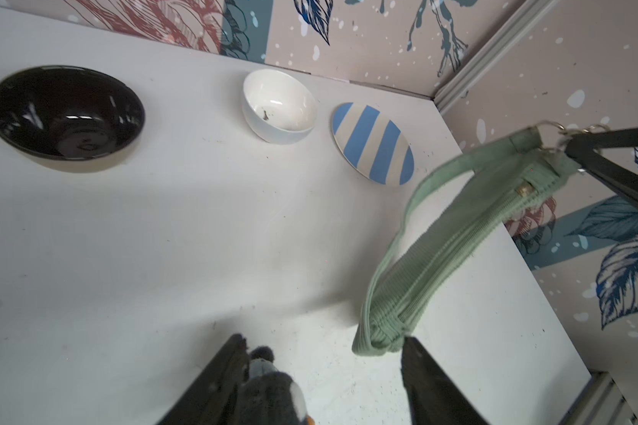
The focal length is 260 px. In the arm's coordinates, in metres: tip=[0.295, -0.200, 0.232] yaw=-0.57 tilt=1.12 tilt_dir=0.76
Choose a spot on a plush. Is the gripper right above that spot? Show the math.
Plush: at (270, 402)
Going straight down, the gripper lands at: (228, 372)
Error right in the image ≈ 0.015 m
Error up in the image ≈ -0.019 m
Image right, in the arm's axes = (cos(yaw), sin(yaw)) = (cos(-0.57), sin(-0.57)) = (0.842, -0.540)
Image up, in the arm's axes = (-sin(yaw), cos(yaw)) = (0.540, 0.842)
Move = error right · image right + error up · image up = 0.015 · (0.842, -0.540) + (-0.019) · (0.540, 0.842) = (0.002, -0.024) m
Goal = tip + move = (0.295, -0.200) + (0.002, -0.024) = (0.297, -0.224) m
Distance to move = √(0.002² + (-0.024)²) = 0.024 m
Lined up (within 0.02 m)? 0.024 ≥ 0.02, so no
